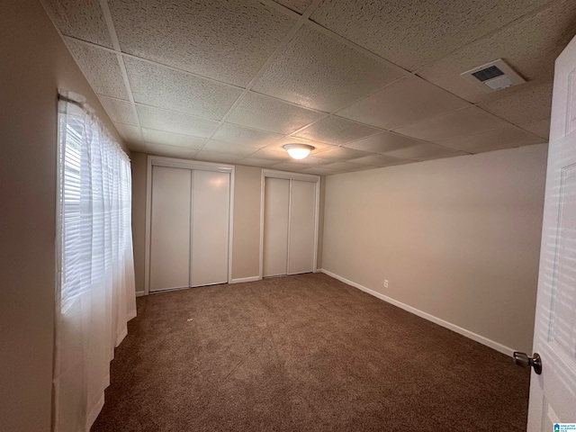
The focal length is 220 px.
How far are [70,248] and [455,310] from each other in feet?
12.8

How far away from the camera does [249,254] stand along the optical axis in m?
4.42

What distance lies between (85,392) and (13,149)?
1.51 meters

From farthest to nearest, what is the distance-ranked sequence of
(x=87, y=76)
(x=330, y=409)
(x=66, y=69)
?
(x=330, y=409) > (x=87, y=76) > (x=66, y=69)

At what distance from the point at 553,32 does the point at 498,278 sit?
98.9 inches

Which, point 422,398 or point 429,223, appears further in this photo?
point 429,223

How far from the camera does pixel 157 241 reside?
3703mm

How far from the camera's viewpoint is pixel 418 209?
3262mm

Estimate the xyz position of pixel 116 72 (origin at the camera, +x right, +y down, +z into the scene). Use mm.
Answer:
(-1026, -859, 1313)

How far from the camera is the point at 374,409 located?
1.66 meters

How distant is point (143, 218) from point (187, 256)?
96 cm

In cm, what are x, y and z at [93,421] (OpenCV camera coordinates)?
(-131, 138, 148)

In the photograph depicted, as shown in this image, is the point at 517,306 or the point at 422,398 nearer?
the point at 422,398

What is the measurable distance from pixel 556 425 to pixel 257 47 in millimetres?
1788

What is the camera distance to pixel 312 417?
1580 millimetres

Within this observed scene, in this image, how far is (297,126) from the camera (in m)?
2.05

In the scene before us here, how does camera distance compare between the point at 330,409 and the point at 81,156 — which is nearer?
the point at 81,156

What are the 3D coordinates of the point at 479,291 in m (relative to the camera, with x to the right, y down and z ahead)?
(2.29, 0.90, 2.62)

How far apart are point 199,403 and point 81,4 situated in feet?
7.85

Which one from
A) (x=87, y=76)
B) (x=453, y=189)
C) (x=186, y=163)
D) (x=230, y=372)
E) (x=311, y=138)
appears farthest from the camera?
(x=186, y=163)

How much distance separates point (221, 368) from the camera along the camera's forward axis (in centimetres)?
204

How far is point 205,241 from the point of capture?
4.09 meters

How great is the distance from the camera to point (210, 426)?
149cm
